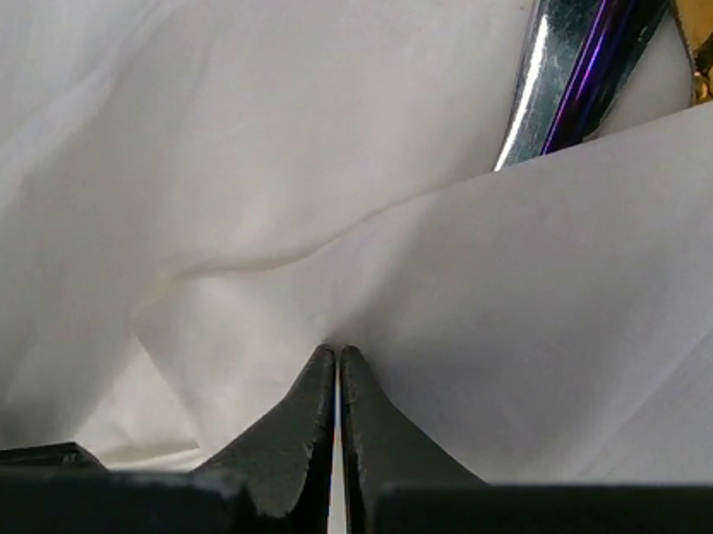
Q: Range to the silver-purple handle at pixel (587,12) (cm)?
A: 10.8 centimetres
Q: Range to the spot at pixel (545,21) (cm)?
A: 11.2 centimetres
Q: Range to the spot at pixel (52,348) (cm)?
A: 17.9 centimetres
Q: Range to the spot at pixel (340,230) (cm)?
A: 14.0 centimetres
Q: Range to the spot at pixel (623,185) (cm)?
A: 11.0 centimetres
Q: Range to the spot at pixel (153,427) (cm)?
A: 18.1 centimetres
